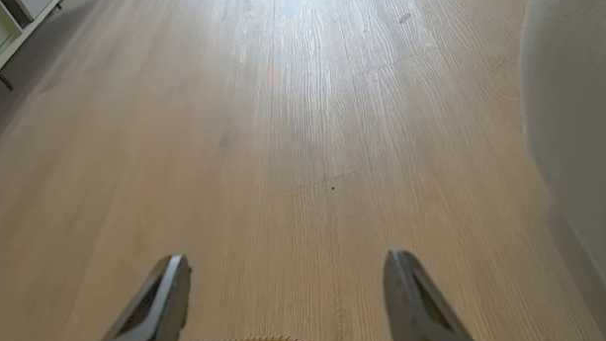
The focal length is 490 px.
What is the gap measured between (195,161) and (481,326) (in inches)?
26.03

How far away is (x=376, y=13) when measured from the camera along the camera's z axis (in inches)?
47.59

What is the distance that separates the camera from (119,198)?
3.337 feet

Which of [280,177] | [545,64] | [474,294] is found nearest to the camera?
[545,64]

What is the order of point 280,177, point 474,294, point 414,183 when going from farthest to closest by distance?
point 280,177 > point 414,183 > point 474,294

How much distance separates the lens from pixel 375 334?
58.6 cm

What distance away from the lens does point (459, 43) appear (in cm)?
97.8

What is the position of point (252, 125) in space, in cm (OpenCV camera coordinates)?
(-10.8, -9.6, 103.8)

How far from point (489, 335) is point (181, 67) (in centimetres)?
113.4

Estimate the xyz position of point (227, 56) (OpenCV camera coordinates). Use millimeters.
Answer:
(-207, -311, 1343)

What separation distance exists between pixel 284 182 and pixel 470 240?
34.1 cm

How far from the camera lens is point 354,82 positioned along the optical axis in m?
1.01

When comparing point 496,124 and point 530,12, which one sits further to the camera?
point 496,124

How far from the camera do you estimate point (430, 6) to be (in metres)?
1.13

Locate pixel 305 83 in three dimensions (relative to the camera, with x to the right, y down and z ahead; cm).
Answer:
(0.6, -19.1, 108.6)

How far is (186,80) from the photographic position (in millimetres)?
1324

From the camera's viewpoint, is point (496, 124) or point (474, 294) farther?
point (496, 124)

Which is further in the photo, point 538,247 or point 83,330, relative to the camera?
point 83,330

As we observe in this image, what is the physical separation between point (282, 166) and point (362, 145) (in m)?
0.15

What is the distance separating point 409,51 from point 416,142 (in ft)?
0.95

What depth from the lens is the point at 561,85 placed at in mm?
416

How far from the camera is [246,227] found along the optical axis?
31.81 inches

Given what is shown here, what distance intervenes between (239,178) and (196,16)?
3.190ft
